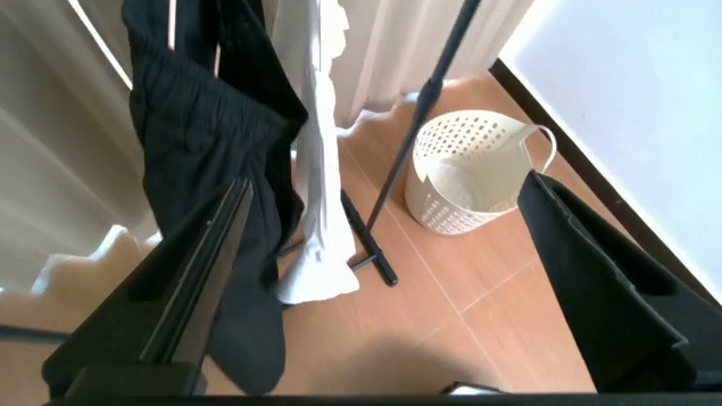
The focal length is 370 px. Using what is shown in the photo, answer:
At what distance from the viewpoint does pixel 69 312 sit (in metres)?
1.102

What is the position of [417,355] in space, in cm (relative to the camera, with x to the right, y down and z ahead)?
(18.0, 48.6, 116.9)

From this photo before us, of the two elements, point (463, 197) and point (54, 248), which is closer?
point (54, 248)

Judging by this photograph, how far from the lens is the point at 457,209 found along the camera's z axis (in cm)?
106.8

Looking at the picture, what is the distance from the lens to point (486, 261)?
1.315 metres

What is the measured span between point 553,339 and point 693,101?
2.686 ft

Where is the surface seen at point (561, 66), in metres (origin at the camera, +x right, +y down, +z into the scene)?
(0.740, -0.506, 1.359)

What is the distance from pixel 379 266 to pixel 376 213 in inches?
11.83

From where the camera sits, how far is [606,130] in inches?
51.70

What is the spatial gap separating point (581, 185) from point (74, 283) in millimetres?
1830

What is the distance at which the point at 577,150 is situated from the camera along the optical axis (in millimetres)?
1441

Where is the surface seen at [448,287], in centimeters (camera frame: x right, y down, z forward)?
(30.1, 29.0, 127.1)

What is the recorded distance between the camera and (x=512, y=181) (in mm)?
1229

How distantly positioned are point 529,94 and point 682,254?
78.7cm

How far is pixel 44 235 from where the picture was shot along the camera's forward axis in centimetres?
98.9

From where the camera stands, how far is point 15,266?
1022 mm

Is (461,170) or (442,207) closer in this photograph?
(442,207)

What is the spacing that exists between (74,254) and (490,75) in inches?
67.72

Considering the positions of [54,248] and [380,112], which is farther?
[380,112]

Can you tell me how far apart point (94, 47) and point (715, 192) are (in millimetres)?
1605

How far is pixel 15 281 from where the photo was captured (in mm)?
1076
